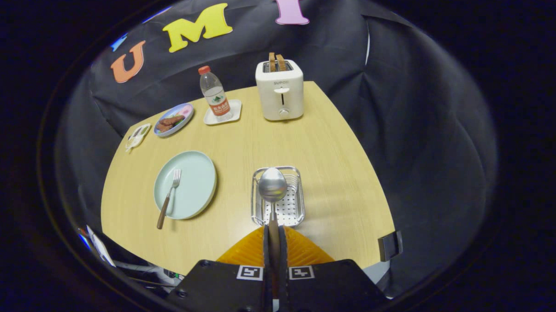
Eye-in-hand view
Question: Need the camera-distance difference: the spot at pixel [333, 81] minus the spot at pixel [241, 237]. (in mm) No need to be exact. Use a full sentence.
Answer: Measured from the camera, the spot at pixel [333, 81] sits behind the spot at pixel [241, 237] by 475 millimetres.

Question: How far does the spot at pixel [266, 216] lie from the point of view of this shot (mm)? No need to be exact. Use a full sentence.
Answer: Looking through the camera, the spot at pixel [266, 216] is about 260 millimetres away.

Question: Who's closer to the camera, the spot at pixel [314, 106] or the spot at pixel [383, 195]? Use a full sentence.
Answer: In the depth comparison of the spot at pixel [314, 106] and the spot at pixel [383, 195], the closer one is the spot at pixel [383, 195].

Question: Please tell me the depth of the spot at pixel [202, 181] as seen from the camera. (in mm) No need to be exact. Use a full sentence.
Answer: Seen from the camera, the spot at pixel [202, 181] lies at a depth of 328 millimetres.

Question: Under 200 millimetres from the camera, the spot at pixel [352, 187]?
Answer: no

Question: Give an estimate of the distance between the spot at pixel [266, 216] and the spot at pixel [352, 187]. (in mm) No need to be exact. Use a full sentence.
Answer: Between the spot at pixel [266, 216] and the spot at pixel [352, 187], the distance is 200 millimetres.

